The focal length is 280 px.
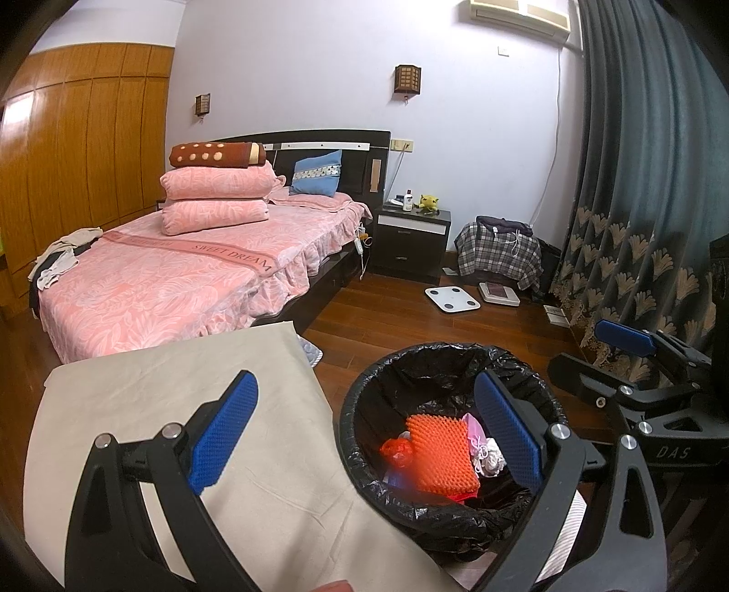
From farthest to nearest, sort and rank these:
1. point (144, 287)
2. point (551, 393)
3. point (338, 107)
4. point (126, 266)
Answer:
point (338, 107) > point (126, 266) > point (144, 287) > point (551, 393)

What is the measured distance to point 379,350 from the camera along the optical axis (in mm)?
1287

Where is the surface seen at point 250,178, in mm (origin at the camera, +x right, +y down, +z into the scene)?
(-598, -621, 1256)

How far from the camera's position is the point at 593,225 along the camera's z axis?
1266 mm

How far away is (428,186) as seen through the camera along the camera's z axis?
1.997m

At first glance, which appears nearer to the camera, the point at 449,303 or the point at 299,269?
the point at 299,269

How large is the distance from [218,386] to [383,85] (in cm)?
228.4

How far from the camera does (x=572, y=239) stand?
60.00 inches

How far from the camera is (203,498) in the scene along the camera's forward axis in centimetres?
21.9

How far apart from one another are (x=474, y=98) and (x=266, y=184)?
1.634 m

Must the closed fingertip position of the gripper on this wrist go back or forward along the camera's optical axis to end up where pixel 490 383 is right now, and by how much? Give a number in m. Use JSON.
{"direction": "back", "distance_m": 0.031}

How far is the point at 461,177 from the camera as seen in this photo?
1.896m

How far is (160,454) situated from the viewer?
0.182 feet

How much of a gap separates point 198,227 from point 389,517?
1.452 metres

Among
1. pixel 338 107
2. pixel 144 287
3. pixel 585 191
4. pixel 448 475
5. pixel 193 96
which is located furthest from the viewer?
pixel 193 96

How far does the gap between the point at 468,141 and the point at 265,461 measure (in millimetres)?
2207

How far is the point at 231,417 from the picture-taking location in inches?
3.49

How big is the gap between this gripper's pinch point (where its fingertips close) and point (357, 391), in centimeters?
27.6

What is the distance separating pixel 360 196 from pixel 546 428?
2.189 m

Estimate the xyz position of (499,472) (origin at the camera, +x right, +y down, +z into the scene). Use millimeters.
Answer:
(218, 284, 359)

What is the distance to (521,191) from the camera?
1.793 meters

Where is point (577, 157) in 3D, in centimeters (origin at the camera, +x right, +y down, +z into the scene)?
(163.8, -110.4, 151.4)

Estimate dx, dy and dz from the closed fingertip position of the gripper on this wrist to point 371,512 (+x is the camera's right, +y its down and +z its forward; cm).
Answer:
(0.5, 19.7, 11.1)

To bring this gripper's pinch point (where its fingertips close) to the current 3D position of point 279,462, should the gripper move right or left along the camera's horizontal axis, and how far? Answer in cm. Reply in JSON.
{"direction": "left", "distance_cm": 10.5}

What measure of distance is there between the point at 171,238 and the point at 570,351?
7.447 ft

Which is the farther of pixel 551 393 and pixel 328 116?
pixel 328 116
